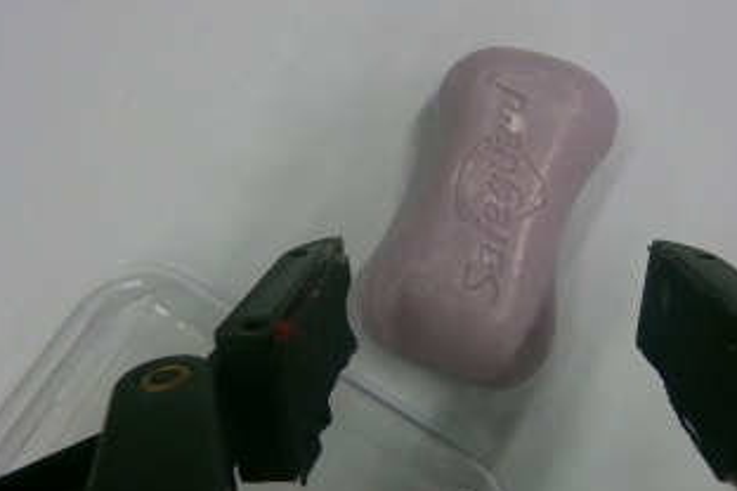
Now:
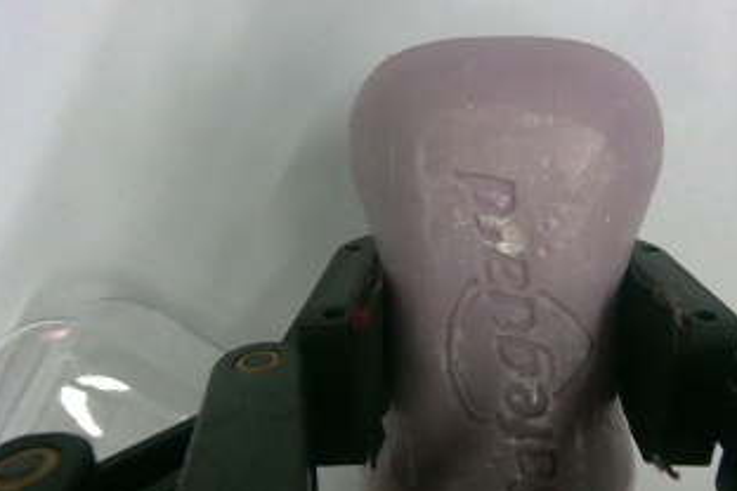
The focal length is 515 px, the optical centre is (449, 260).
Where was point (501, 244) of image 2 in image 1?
[509, 125]
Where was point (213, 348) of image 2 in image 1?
hidden
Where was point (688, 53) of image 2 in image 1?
[644, 84]
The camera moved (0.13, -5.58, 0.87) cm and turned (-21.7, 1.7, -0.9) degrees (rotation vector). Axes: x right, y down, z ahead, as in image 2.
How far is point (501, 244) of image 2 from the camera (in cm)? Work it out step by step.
Same point in image 1: (509, 125)
Lens distortion: small
With the camera's turn undone = (509, 125) rotated by (21.7, -1.7, 0.9) degrees = (508, -117)
Disparity in y = -117 - 244 = -361 px
Pixels from centre = -117 - 260 = -377 px
Depth = (focal length × move down - pixels from centre × move ahead) / disparity = (515 × (-5.58) - (-377) × 0.87) / (-361) = (-2873.7 - (-327.99)) / (-361) = -2545.71 / (-361) = 7.1 cm
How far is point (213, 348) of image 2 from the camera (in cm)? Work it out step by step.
Same point in image 1: hidden, so can't triangulate
Depth ≈ 13.8 cm
